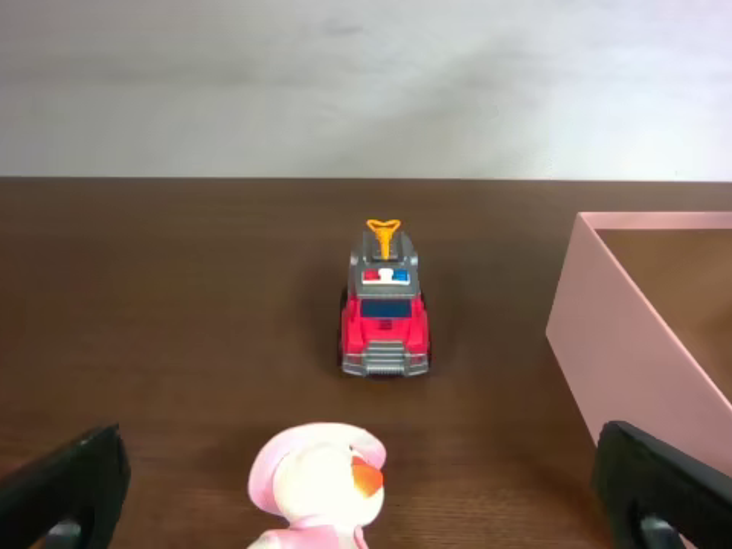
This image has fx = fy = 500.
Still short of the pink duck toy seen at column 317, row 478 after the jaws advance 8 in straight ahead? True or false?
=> false
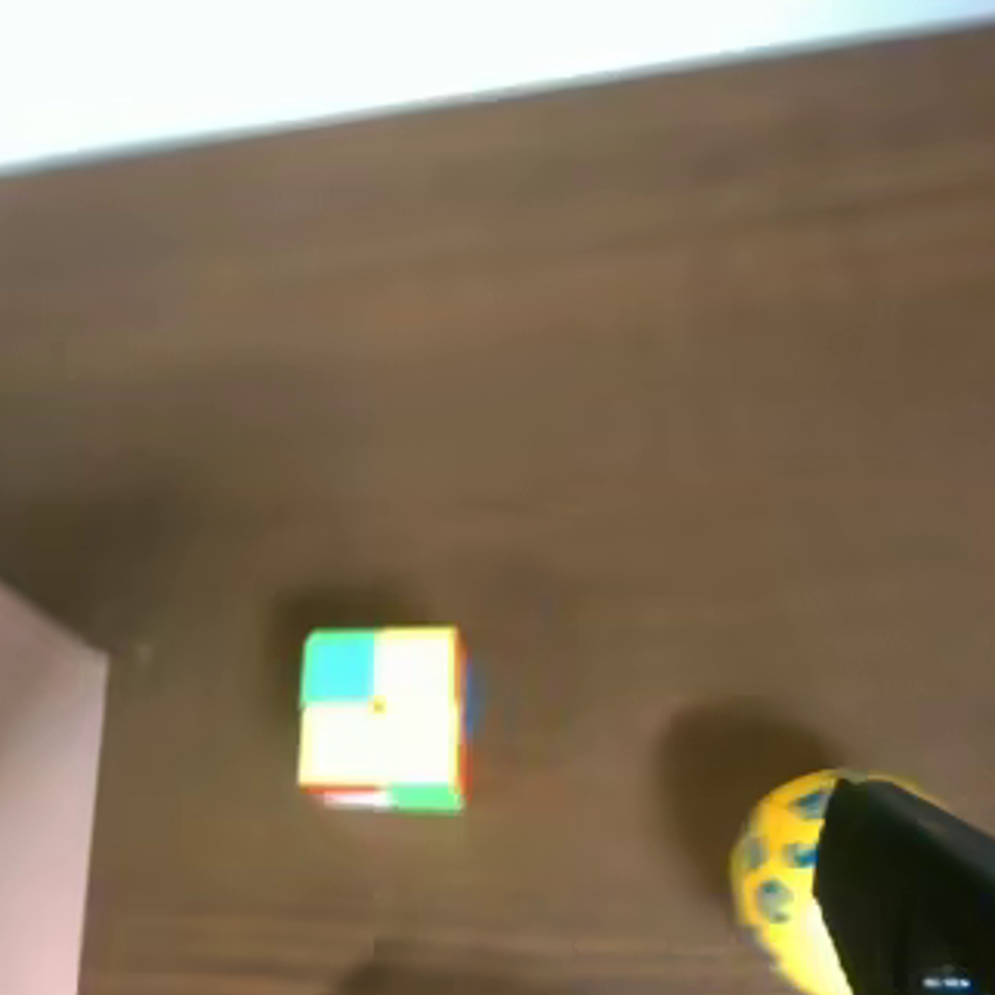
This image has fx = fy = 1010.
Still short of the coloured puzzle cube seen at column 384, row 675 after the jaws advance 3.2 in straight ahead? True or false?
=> true
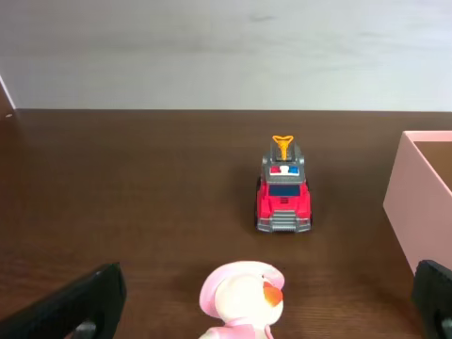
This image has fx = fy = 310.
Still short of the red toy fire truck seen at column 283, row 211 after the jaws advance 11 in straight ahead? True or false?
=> false
